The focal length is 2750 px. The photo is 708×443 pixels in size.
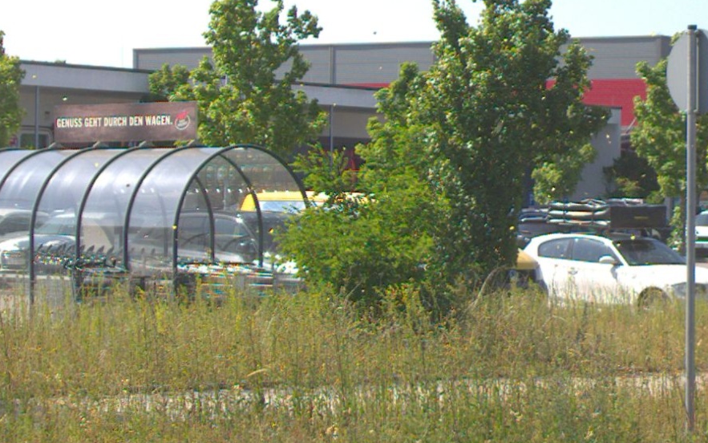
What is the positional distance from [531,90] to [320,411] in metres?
17.9

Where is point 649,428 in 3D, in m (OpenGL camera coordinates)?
(1.79, -1.24, -16.68)

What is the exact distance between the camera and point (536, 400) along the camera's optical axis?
1671 centimetres

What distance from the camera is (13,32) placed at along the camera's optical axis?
5537 centimetres

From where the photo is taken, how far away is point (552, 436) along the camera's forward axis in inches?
645

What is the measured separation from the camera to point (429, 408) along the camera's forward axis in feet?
56.5

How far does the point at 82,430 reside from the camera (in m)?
14.7

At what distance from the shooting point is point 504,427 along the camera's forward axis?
1600cm

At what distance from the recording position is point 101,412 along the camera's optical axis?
15195 mm

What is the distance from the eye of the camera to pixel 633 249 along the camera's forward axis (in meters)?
42.0

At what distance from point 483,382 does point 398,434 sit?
106 centimetres

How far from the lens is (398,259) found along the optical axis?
25.1 m

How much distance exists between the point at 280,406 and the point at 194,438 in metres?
2.00

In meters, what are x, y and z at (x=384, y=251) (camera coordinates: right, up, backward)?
(0.27, -0.27, -24.89)

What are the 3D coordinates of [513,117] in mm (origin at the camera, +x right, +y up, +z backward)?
(2026, 1312, -34870)
